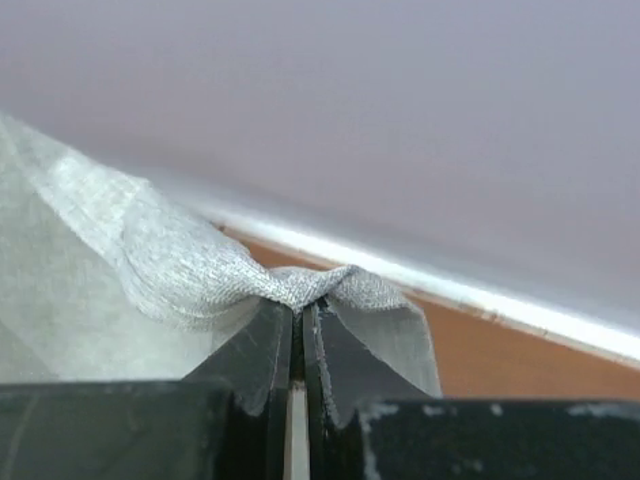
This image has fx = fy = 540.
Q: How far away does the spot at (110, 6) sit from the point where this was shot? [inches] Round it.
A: I'd estimate 16 in.
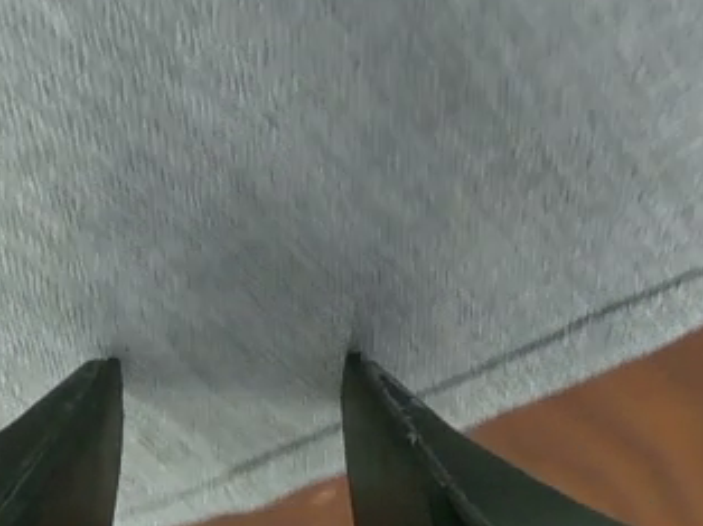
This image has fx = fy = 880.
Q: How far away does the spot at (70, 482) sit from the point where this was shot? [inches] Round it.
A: I'd estimate 4 in.
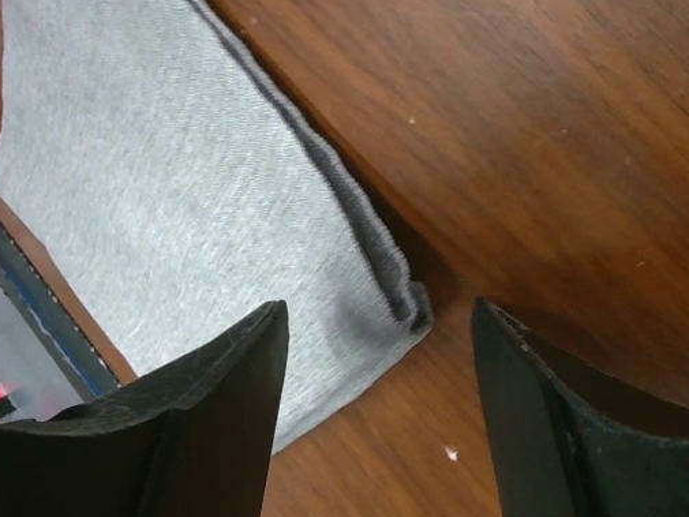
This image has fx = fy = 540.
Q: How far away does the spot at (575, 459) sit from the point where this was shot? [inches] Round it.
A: I'd estimate 3 in.
